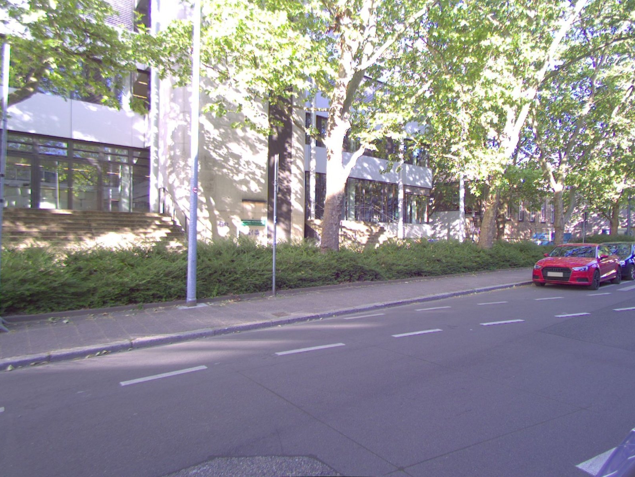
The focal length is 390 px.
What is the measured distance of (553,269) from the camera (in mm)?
12351

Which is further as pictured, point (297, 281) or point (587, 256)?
point (587, 256)

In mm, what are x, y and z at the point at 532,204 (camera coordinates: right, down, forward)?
(25736, -3853, 46419)

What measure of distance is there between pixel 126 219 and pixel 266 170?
6407 mm

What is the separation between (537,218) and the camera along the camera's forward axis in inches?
2120

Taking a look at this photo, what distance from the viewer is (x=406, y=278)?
41.2 ft

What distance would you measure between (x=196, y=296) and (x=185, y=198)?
9.35 m

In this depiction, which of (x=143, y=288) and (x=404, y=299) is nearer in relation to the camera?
(x=143, y=288)

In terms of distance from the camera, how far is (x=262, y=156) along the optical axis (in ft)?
60.3

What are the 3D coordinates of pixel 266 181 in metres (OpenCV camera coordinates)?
(-2.37, -2.55, 18.52)

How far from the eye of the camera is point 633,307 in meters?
8.40

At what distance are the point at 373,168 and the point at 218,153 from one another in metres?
15.4

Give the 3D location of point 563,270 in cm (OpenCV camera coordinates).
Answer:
(755, 95, 1192)

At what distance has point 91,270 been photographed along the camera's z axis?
25.5 ft

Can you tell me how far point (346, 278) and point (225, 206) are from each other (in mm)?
8206

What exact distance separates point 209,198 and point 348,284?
8.54 metres

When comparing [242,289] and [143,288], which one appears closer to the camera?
[143,288]

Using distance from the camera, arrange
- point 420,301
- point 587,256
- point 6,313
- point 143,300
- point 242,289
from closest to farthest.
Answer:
point 6,313 < point 143,300 < point 242,289 < point 420,301 < point 587,256

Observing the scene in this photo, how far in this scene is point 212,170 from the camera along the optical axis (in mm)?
16921

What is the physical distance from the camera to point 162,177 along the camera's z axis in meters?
17.3

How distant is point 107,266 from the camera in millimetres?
7933

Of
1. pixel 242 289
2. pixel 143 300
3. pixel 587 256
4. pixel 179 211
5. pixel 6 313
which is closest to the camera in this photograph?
pixel 6 313

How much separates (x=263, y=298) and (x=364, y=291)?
274 centimetres
